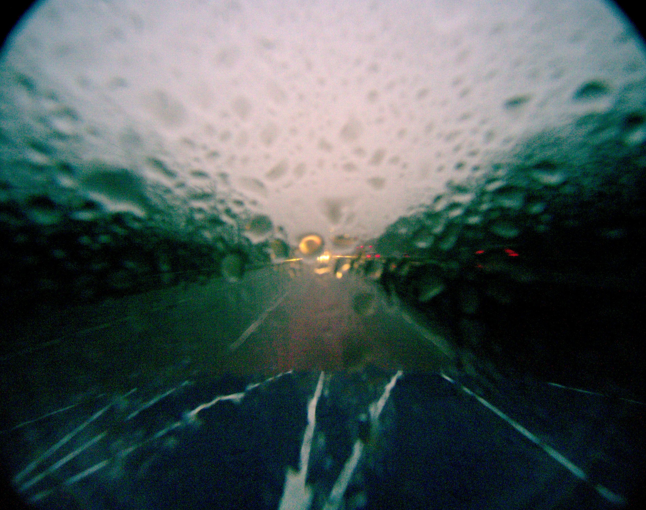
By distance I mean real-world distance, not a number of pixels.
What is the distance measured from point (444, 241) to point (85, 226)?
7575 centimetres

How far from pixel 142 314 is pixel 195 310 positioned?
5.05ft

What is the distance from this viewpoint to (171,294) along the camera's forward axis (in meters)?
11.3

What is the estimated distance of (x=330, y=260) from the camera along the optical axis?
174 inches

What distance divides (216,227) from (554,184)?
69782mm

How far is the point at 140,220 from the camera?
37.0 meters

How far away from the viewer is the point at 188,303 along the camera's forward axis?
8.82m

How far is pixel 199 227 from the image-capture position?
2287 inches

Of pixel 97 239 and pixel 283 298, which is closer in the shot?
pixel 283 298

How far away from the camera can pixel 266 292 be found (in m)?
10.9

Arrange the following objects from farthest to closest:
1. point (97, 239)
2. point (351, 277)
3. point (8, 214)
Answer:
point (97, 239) → point (8, 214) → point (351, 277)

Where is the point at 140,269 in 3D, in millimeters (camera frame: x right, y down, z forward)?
(-23093, 1505, 28541)

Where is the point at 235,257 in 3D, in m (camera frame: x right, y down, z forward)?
(-23.26, -0.03, 59.52)

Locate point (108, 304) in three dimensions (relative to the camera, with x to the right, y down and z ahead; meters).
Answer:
(-8.61, 1.87, 9.03)

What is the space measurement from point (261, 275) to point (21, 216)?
68.9ft

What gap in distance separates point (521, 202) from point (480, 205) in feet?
99.1

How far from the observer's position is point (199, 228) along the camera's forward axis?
58359 mm

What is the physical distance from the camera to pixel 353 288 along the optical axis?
35.5 feet

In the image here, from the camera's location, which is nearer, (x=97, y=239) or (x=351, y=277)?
(x=351, y=277)

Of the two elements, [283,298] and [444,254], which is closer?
[283,298]

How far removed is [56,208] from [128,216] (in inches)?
452

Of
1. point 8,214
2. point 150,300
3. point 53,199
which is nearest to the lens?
point 150,300

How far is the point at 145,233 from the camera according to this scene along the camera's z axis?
36.2 m
